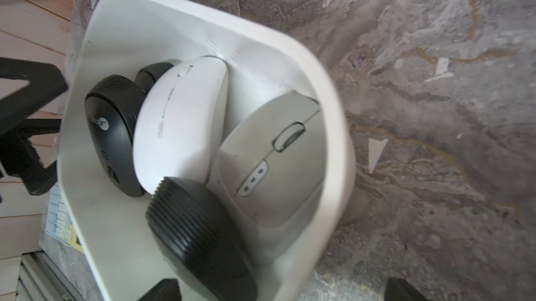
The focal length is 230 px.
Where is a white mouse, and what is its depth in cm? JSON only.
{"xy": [180, 118], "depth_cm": 13.7}
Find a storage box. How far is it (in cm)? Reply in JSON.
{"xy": [88, 77], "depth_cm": 19.1}
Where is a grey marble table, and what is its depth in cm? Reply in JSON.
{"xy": [464, 102], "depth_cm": 10.9}
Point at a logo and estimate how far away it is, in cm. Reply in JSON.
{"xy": [104, 124], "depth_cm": 16.4}
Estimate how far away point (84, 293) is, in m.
0.31
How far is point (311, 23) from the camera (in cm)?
15.6
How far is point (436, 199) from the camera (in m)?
0.11
